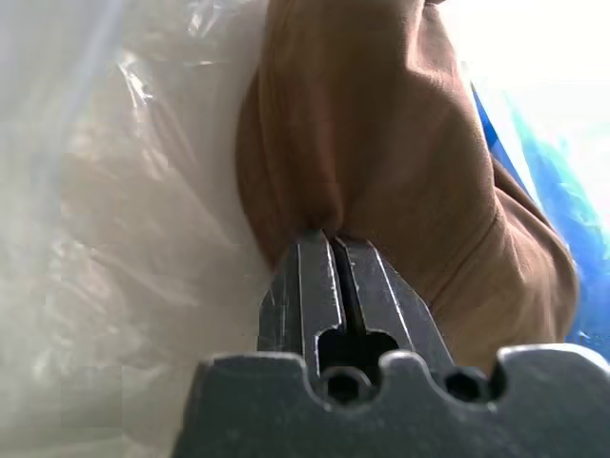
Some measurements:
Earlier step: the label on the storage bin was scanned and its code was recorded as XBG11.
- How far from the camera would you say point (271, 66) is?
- about 9.9 centimetres
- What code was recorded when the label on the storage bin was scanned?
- XBG11
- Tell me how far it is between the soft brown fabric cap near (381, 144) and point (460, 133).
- about 2.2 centimetres
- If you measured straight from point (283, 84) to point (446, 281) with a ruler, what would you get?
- about 6.9 centimetres
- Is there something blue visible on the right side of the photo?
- Yes, there is.
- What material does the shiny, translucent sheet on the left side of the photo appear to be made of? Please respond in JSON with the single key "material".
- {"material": "plastic"}
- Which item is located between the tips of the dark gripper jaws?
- The brown item
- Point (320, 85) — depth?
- about 9.4 centimetres
